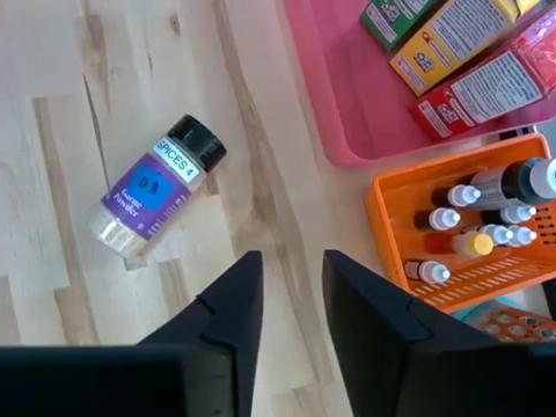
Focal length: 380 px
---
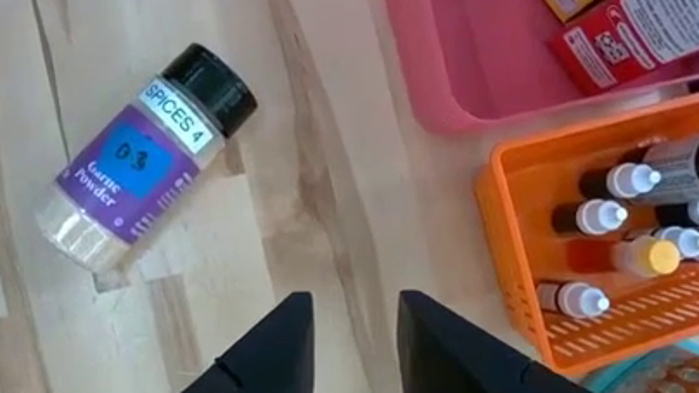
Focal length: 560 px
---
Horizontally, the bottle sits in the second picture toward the left.
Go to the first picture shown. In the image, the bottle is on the left.
